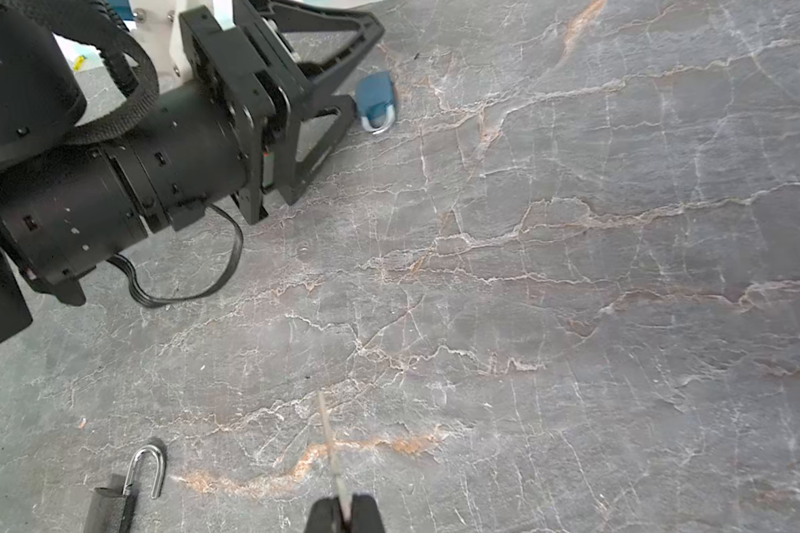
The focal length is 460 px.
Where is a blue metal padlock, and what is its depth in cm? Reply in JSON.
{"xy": [377, 97], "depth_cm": 29.9}
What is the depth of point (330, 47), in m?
0.240
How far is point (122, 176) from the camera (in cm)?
20.6
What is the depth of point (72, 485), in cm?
33.1
